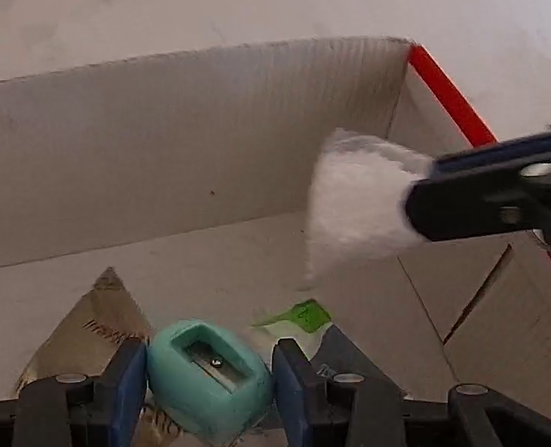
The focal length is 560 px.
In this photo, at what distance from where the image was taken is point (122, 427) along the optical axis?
0.104m

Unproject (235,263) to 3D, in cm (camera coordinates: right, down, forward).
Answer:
(-2.1, 2.1, 29.6)

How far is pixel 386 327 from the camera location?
279 mm

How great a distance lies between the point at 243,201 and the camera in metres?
0.301

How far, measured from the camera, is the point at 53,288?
10.60 inches

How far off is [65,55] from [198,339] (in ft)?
1.079

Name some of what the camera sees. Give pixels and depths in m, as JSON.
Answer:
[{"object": "green-and-white wrapper", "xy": [294, 317], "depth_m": 0.229}, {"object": "pale table", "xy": [139, 16], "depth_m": 0.444}, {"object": "open cardboard box", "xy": [94, 137], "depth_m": 0.237}, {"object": "teal pencil sharpener", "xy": [211, 381], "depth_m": 0.137}, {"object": "silver foil packet", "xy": [102, 325], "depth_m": 0.202}]

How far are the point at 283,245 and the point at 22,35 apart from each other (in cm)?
28.9

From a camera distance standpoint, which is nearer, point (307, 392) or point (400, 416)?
point (400, 416)

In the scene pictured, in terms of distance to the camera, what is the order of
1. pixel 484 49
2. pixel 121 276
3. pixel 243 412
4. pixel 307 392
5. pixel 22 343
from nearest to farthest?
1. pixel 307 392
2. pixel 243 412
3. pixel 22 343
4. pixel 121 276
5. pixel 484 49

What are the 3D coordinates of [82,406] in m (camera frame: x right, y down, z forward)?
(-0.036, 0.035, 0.099)

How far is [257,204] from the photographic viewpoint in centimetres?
30.7

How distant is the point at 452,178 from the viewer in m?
0.149

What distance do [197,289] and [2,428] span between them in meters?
0.197

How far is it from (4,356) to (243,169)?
0.150 m

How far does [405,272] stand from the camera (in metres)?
0.299

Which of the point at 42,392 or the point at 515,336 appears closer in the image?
the point at 42,392

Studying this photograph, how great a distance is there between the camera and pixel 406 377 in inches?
10.32
